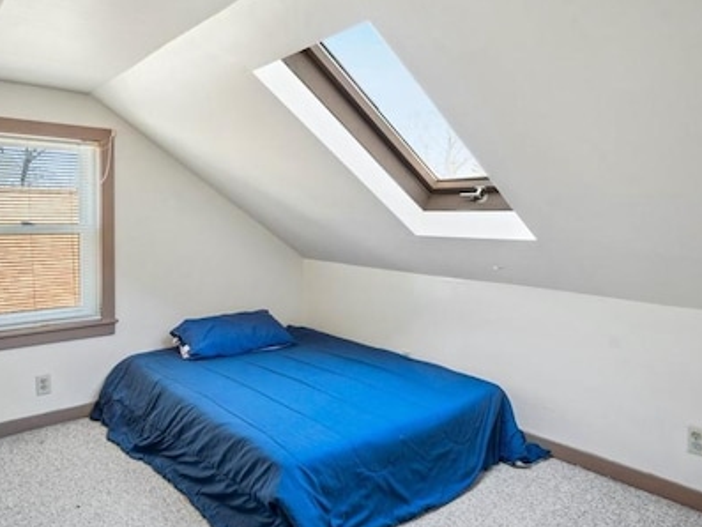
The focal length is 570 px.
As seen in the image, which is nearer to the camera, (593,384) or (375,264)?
(593,384)

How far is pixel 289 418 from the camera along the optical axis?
2550 millimetres

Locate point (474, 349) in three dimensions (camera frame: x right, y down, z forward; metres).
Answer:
(0.72, 0.49, 3.28)

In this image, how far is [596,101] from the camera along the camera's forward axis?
1.67 meters

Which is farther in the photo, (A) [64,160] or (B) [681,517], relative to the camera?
(A) [64,160]

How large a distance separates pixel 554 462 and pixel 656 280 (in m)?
1.11

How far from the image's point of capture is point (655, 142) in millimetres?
1699

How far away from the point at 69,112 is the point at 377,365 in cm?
238

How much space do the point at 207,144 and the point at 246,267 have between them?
3.90 ft

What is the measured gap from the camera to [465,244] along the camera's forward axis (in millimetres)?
2895

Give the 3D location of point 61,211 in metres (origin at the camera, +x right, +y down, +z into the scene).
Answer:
(-1.74, -0.32, 3.47)

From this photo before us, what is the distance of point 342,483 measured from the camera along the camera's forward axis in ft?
7.33

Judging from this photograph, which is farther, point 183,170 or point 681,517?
point 183,170

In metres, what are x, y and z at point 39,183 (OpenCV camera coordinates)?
(-1.83, -0.48, 3.39)

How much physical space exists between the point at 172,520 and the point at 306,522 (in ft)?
2.37

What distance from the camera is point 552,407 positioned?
9.66ft

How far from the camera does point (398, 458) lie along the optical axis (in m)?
2.42

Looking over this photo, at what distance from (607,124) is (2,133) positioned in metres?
3.11

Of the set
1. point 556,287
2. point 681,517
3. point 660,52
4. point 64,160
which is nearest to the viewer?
point 660,52

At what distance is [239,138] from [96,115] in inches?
43.5

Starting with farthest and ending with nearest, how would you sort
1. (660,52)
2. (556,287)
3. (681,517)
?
1. (556,287)
2. (681,517)
3. (660,52)

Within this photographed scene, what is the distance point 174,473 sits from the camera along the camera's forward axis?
2721 mm

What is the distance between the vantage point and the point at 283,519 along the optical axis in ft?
6.74
